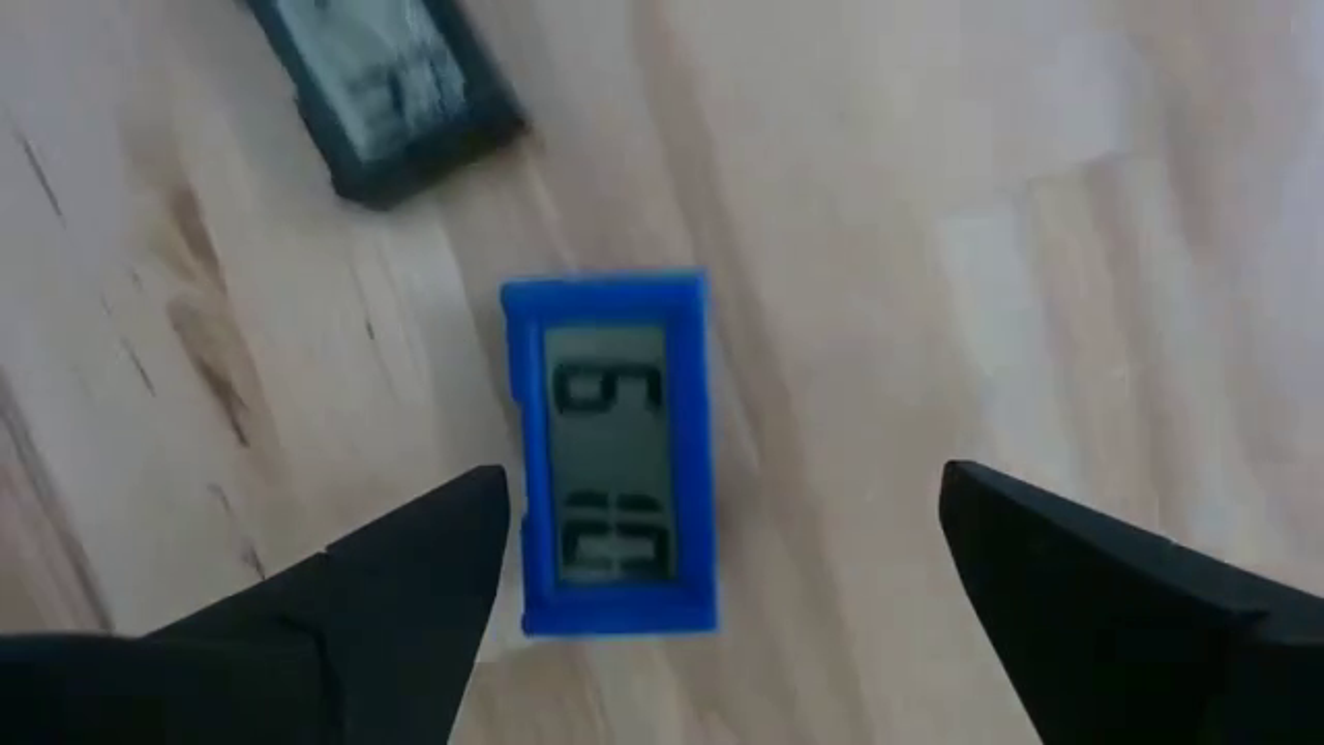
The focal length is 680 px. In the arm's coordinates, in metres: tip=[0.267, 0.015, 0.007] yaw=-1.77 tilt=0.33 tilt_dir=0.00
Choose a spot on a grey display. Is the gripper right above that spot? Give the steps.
Grey display: pixel (611, 456)
Where the gripper would land: (738, 461)
Gap right in the picture ≈ -0.023 m
Gap up in the picture ≈ 0.003 m
Picture right, in the arm's axes = (cos(yaw), sin(yaw)) = (cos(-1.77), sin(-1.77)) = (-0.198, -0.980)
Picture up, in the arm's axes = (-sin(yaw), cos(yaw)) = (0.980, -0.198)
Move = gap right · picture right + gap up · picture up = -0.023 · (-0.198, -0.980) + 0.003 · (0.980, -0.198) = (0.007, 0.022) m
Goal = tip + move = (0.267, 0.015) + (0.007, 0.022) = (0.274, 0.037) m
Distance to move = √(0.007² + 0.022²) = 0.023 m
Lined up (within 0.02 m)? 0.023 ≥ 0.02, so no
